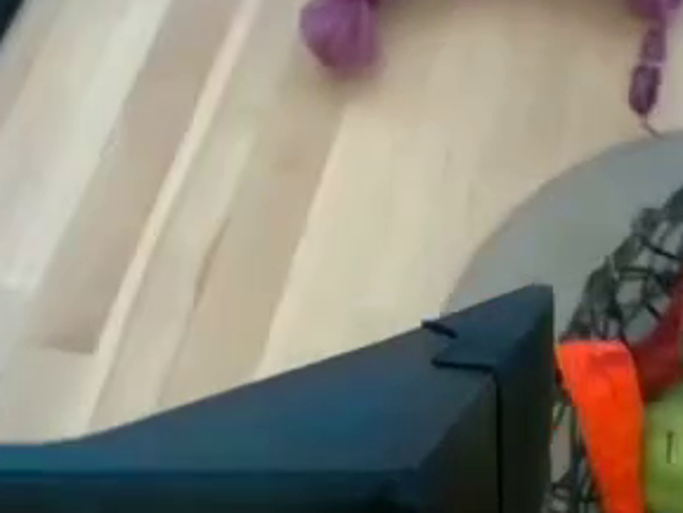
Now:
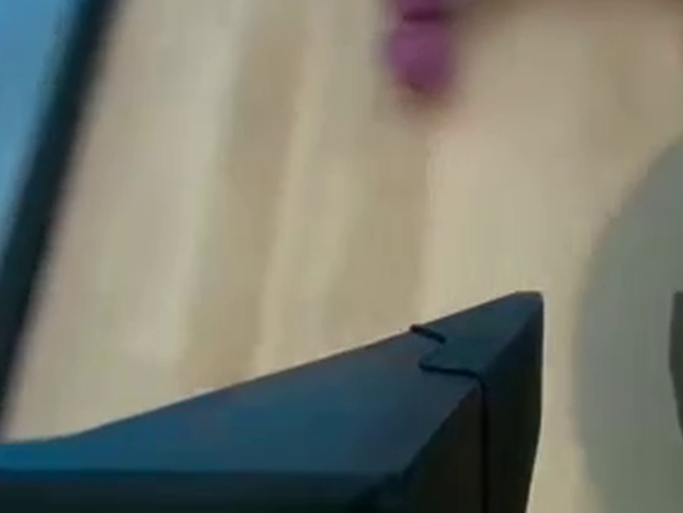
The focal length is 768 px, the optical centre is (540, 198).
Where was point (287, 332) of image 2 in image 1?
[152, 286]
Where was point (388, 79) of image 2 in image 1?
[307, 48]
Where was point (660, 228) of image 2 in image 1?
[547, 247]
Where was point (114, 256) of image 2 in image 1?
out of view
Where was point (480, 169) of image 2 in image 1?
[382, 156]
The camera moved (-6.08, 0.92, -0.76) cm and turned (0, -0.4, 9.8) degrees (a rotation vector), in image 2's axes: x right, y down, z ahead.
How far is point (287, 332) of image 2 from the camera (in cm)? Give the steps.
In image 1: (152, 286)
Lens distortion: small
Without the rotation = (152, 286) rotated by (0, 0.4, -9.8) degrees = (179, 350)
Parallax in x = 179 - 287 = -108 px
Pixels from centre = 179 - 540 = -361 px
Depth = (focal length * move right - pixels from centre * move ahead) / parallax = (768 * (-6.08) - (-361) * (-0.76)) / (-108) = (-4669.44 - 274.36) / (-108) = -4943.8 / (-108) = 45.8 cm
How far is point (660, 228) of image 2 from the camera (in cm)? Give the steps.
In image 1: (547, 247)
Lens distortion: small
Without the rotation = (547, 247) rotated by (0, 0.4, -9.8) degrees = (561, 245)
Parallax in x = 561 - 660 = -99 px
Pixels from centre = 561 - 540 = 21 px
Depth = (focal length * move right - pixels from centre * move ahead) / parallax = (768 * (-6.08) - 21 * (-0.76)) / (-99) = (-4669.44 - (-15.96)) / (-99) = -4653.48 / (-99) = 47.0 cm
